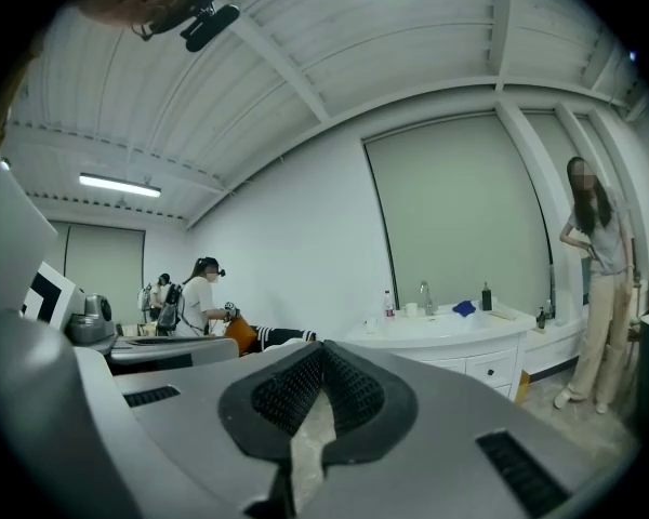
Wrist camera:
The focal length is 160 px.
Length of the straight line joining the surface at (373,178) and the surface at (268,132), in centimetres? Straight line: 146.5 centimetres.
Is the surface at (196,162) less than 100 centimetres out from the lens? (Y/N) N
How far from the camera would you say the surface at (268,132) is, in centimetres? I'd estimate 173.1 centimetres.
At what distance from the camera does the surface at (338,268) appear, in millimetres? Looks like 1595 millimetres.
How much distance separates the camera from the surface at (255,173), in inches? Roughly 92.5 inches from the viewpoint.
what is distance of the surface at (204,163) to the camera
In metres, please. I'd say 1.947 metres.
